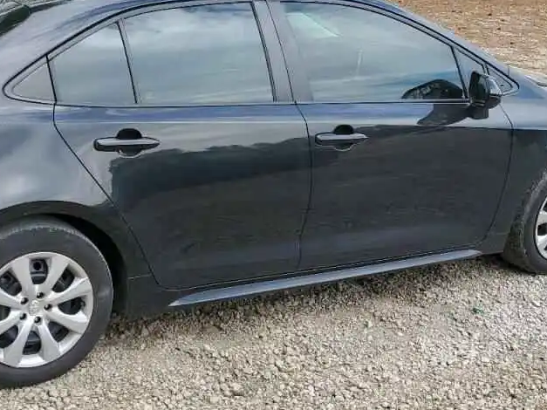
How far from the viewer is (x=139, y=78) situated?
3.45 meters

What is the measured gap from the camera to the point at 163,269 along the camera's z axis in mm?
3550

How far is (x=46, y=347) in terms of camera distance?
3.31m

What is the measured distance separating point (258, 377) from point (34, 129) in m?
1.39

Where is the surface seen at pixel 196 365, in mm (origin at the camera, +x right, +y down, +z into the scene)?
(-328, 687, 3669)

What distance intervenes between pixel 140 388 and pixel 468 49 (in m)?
2.32

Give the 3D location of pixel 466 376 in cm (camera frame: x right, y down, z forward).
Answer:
(81, 73, 379)

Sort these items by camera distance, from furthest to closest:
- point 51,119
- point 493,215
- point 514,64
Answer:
point 514,64 > point 493,215 > point 51,119

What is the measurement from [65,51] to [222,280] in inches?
46.5

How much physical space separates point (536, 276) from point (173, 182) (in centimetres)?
233

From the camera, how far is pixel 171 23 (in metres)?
3.59

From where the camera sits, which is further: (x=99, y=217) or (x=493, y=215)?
(x=493, y=215)

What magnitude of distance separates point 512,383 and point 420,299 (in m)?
0.81

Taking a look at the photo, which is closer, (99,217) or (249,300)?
(99,217)

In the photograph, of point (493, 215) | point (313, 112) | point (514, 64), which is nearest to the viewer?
point (313, 112)

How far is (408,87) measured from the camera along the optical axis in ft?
13.7

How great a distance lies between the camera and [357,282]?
15.1 feet

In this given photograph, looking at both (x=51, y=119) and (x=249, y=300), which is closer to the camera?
(x=51, y=119)

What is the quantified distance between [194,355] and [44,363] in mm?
705

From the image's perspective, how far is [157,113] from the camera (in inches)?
135

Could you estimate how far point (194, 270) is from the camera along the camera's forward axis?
3.64 meters

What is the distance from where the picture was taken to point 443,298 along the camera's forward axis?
451cm

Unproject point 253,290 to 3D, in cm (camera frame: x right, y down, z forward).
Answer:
(-9, 38, 382)
